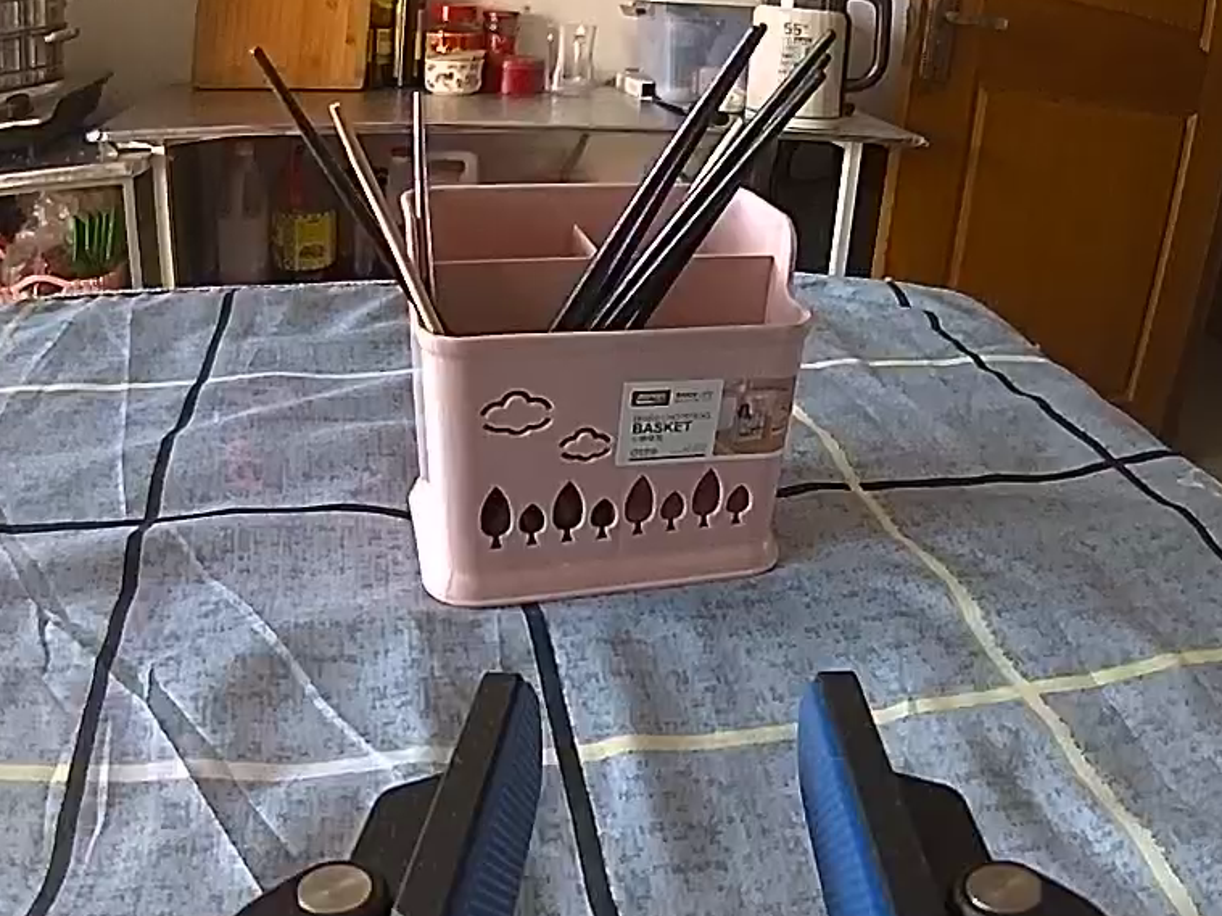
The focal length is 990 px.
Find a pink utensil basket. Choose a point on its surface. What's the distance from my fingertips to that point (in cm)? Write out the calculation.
Where the fingertips would meet: at (675, 703), depth ≈ 13.1 cm
Pink utensil basket: at (577, 461), depth ≈ 36.6 cm
Forward = object depth − fingertip depth = 36.6 − 13.1 = 23.5 cm
Right of the fingertips ≈ -3.7 cm
Down from the fingertips ≈ -2.9 cm
Distance = √(forward² + right² + down²) = √(23.5² + (-3.7)² + (-2.9)²) = 24.0 cm
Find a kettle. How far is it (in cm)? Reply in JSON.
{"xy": [810, 4], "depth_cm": 132.3}
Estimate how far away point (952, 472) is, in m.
0.500
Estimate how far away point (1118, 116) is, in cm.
162.6
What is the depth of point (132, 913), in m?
0.222
